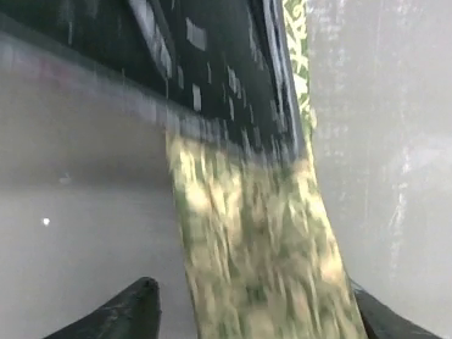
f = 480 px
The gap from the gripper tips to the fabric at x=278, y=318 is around 4.7 cm.
